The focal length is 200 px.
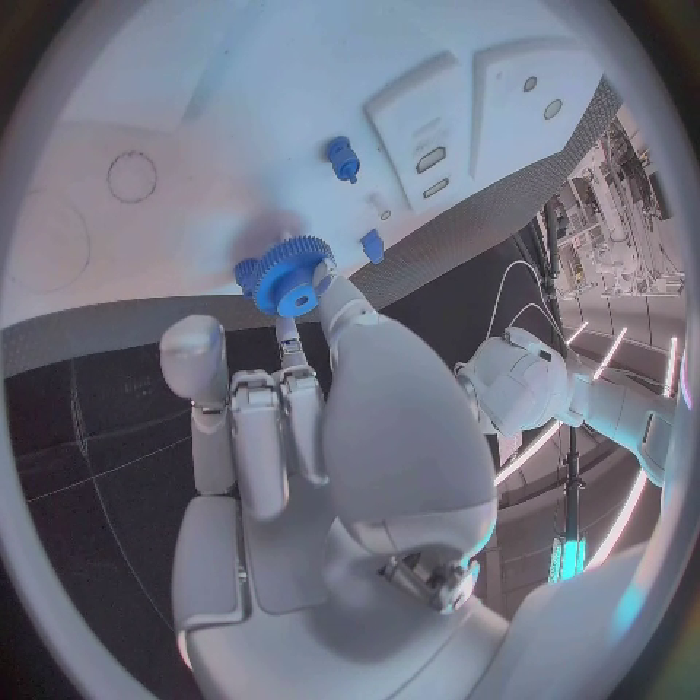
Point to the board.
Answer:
(219, 118)

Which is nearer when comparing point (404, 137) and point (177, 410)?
point (404, 137)

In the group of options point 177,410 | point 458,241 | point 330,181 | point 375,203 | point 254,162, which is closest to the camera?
point 254,162

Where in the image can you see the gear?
[285,273]

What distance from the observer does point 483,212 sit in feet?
0.743

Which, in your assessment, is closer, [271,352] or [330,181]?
[330,181]

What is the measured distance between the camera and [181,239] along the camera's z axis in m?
0.085

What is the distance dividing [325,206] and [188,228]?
9.1cm

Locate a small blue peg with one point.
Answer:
[343, 159]

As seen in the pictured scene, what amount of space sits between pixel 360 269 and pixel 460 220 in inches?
6.34

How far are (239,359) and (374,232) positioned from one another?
0.737 metres

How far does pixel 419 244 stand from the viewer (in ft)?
0.884

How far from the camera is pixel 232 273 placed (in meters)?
0.144

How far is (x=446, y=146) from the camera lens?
0.308 ft

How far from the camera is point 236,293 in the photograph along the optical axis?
177 millimetres

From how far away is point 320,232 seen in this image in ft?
0.503

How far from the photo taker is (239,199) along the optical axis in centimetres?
8.7

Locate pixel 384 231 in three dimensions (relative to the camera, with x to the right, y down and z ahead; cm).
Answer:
(4.4, -10.2, 19.5)

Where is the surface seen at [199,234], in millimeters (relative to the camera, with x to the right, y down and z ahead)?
(-86, -55, 90)

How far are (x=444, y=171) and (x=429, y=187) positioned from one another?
0.057ft
